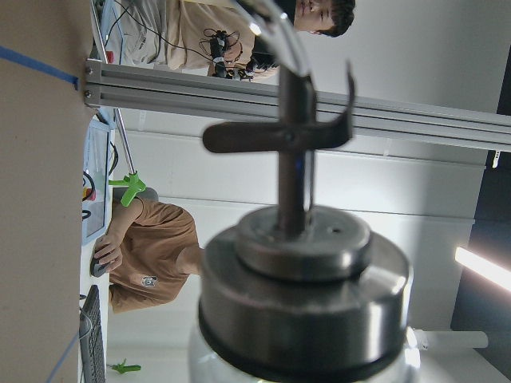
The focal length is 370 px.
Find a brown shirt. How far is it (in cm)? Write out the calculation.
Pixel: (146, 281)
Opposite edges: (136, 308), (175, 205)
Span in the image = √((175 - 136)² + (308 - 205)²) = 110 px
True span ≈ 49.0 cm
Depth = focal length · true span / span in the image = 370 · 49.0 / 110 = 164.8 cm
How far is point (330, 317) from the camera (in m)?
0.146
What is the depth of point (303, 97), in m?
0.167
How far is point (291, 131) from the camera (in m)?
0.166
